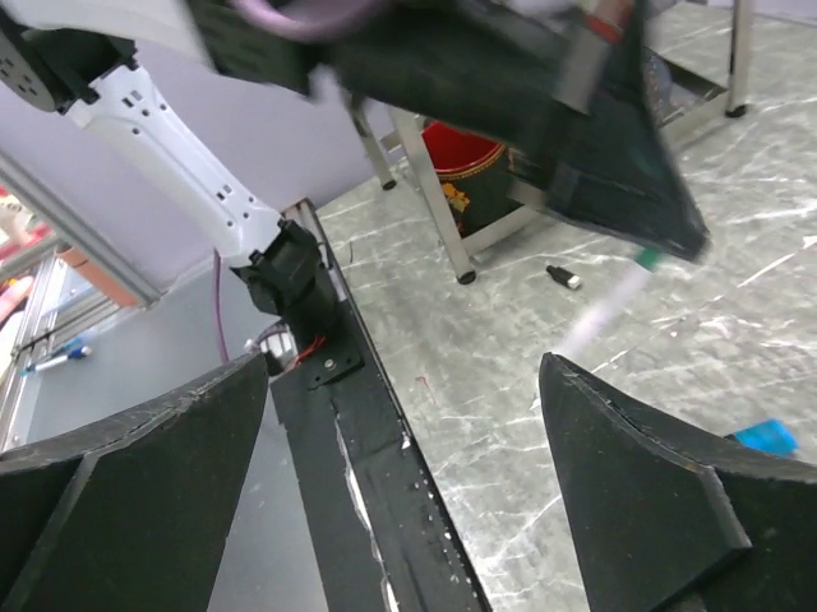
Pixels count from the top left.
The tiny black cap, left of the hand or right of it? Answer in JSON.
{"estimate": "right"}
